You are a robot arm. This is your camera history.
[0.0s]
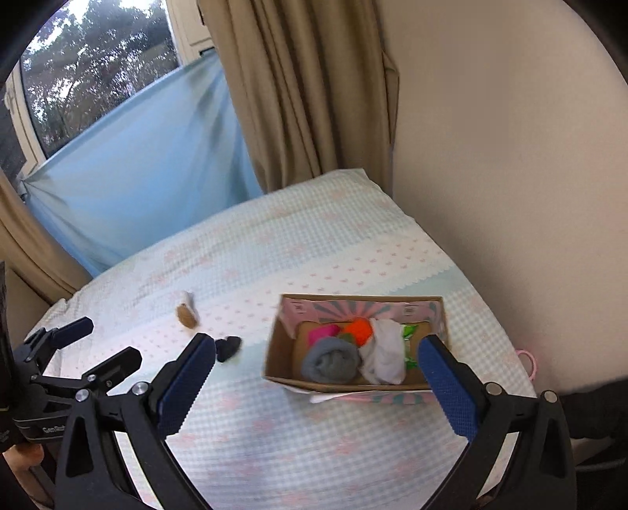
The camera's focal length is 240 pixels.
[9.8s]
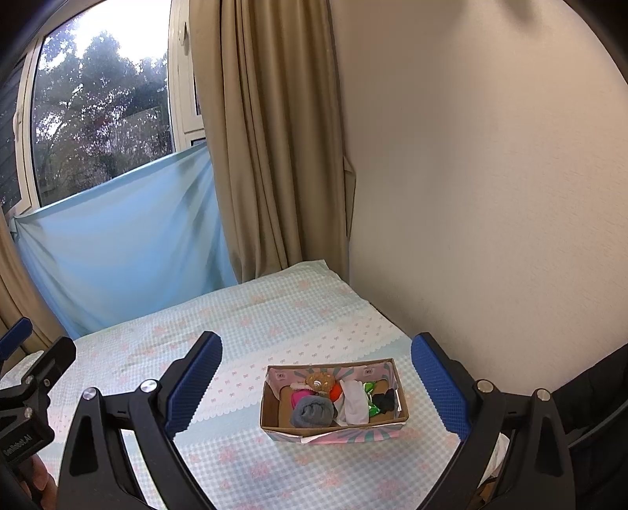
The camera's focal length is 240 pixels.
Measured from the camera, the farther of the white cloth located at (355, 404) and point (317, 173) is point (317, 173).
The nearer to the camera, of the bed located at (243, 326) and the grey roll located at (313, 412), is the grey roll.
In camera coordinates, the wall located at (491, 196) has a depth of 48.2 cm.
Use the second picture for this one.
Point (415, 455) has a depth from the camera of 38.1 cm.
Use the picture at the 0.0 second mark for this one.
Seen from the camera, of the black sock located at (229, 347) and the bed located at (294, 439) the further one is the black sock.
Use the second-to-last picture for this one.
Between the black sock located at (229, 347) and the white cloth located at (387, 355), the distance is 34.6 cm.
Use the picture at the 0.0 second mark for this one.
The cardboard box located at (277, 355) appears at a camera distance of 42.8 cm.
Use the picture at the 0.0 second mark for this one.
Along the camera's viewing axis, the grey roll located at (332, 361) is 36.9 cm out.
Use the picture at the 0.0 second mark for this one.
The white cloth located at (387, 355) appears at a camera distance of 39.7 cm.
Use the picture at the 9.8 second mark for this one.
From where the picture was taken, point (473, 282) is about 59.7 cm away.
